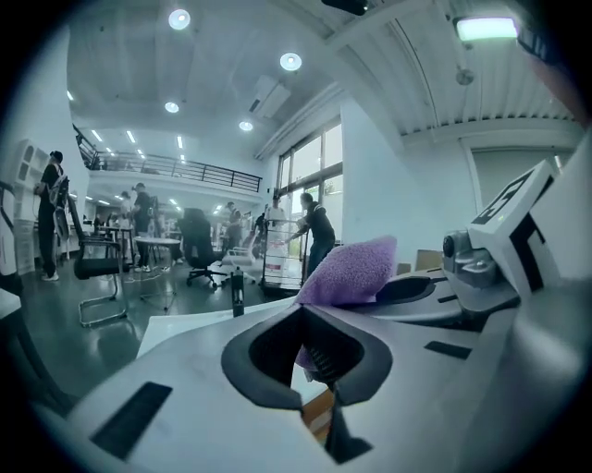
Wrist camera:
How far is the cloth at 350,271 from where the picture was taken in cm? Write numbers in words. nine centimetres
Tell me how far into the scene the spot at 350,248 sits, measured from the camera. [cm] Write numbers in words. ten centimetres
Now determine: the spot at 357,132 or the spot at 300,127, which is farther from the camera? the spot at 300,127
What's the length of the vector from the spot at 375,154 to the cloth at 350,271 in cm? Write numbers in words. three hundred three centimetres
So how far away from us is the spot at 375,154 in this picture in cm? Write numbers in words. two hundred twenty-six centimetres
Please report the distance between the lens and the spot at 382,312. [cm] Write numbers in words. seven centimetres
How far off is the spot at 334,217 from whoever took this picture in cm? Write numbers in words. three hundred forty centimetres
